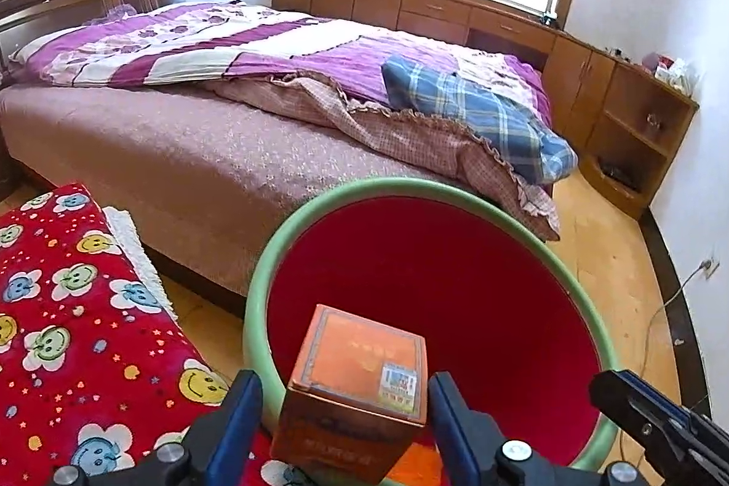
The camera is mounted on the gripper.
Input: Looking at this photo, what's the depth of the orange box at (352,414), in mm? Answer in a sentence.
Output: From where the picture was taken, the orange box at (352,414) is about 107 millimeters away.
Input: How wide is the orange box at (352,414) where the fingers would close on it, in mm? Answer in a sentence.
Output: Width-wise, the orange box at (352,414) comes in at 42 millimeters.
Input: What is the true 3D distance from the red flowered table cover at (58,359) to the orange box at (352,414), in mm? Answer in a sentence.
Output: The orange box at (352,414) lies at a distance from the red flowered table cover at (58,359) of about 183 millimeters.
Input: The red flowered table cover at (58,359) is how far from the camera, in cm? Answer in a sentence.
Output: Measured from the camera, the red flowered table cover at (58,359) is 17.0 centimeters away.
